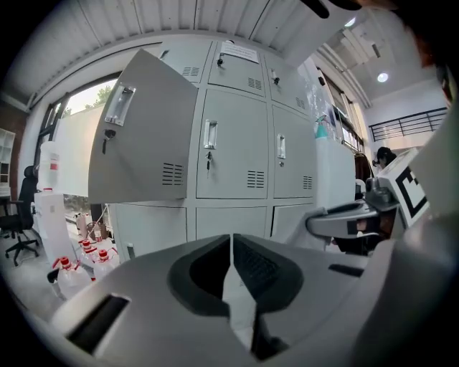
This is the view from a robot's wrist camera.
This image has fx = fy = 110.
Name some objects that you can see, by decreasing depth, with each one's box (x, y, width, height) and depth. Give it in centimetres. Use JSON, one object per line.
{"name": "grey metal locker", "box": [273, 106, 43, 92], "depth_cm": 44.7}
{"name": "grey metal locker", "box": [197, 90, 71, 109], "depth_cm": 37.0}
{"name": "grey metal locker", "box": [196, 207, 70, 32], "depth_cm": 34.6}
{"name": "grey metal locker", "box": [115, 204, 72, 55], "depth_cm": 28.4}

